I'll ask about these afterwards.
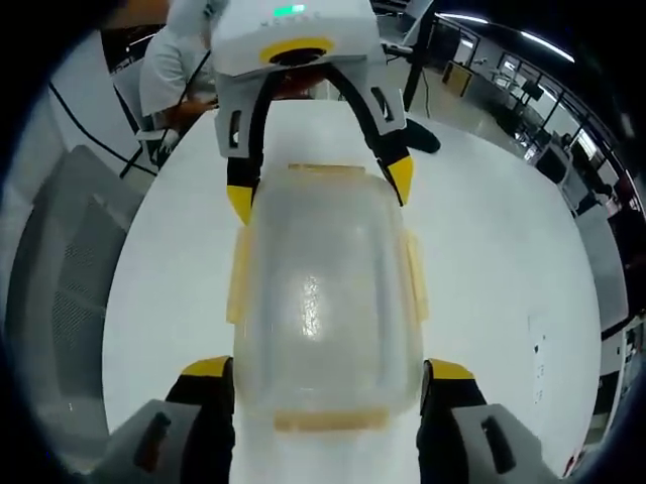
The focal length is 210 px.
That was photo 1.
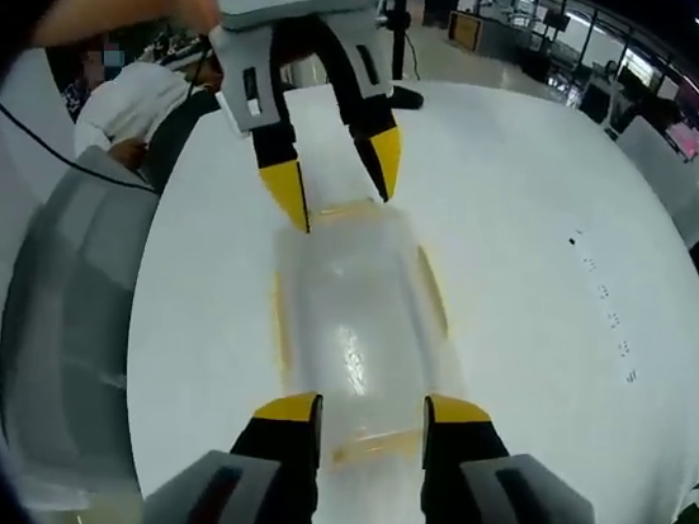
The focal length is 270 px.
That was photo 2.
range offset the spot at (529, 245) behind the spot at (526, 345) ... 0.060 m
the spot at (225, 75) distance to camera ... 0.103 m
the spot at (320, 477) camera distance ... 0.169 m
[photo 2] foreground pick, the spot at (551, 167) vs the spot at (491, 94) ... the spot at (551, 167)
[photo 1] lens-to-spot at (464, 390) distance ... 0.061 m
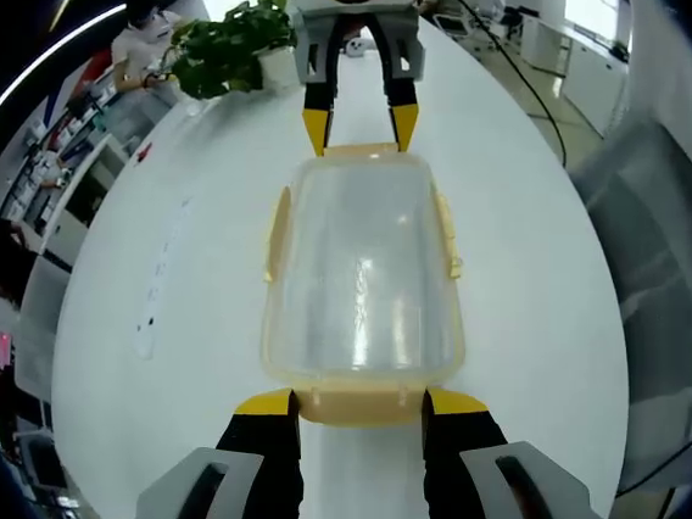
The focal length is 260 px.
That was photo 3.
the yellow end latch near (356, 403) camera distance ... 0.104 m
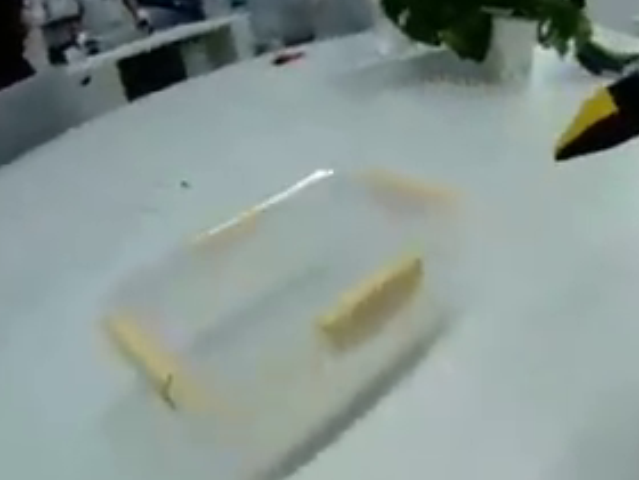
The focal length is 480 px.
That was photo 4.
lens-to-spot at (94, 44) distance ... 3.985 m
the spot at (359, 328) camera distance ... 0.199 m
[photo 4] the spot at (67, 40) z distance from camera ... 4.123 m
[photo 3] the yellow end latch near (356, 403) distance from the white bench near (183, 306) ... 0.274 m
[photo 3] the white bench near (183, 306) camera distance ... 0.278 m
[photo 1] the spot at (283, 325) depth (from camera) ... 0.141 m
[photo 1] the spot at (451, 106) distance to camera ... 2.200 m
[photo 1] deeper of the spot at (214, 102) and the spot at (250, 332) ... the spot at (214, 102)
